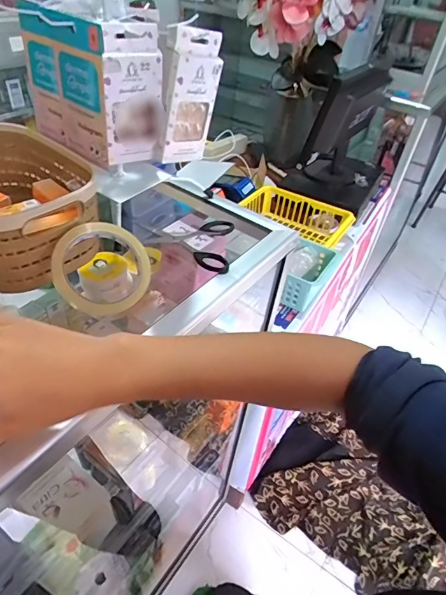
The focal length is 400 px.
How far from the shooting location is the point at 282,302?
2.638ft

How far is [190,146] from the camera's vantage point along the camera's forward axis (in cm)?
49.7

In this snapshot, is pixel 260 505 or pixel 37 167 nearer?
pixel 37 167

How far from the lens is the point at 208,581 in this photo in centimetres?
110.5

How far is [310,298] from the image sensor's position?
30.30 inches

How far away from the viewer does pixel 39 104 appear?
49.0cm

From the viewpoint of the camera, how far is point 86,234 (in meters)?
0.424

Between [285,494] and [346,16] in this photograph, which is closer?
[346,16]

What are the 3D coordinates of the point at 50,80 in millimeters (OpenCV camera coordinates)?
(-199, -250, 461)

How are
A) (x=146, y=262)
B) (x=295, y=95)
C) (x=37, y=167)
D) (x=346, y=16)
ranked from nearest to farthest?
(x=146, y=262) → (x=37, y=167) → (x=346, y=16) → (x=295, y=95)

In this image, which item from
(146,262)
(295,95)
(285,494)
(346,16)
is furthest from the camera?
(285,494)

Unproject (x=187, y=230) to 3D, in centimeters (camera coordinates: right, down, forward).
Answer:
(-5.6, -10.6, 63.4)

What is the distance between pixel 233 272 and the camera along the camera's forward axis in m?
0.492

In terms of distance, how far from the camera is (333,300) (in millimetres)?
1050

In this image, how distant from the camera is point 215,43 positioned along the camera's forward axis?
454 mm

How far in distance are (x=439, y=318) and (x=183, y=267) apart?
1.772 meters

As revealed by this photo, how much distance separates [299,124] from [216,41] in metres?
0.863

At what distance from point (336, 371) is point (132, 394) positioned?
15.9 centimetres

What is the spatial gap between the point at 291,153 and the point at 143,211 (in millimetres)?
646

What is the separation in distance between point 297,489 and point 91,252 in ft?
3.842

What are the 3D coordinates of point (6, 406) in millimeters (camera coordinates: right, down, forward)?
(-139, 70, 256)

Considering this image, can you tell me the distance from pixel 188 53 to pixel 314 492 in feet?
4.292

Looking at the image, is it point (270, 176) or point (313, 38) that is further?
point (270, 176)
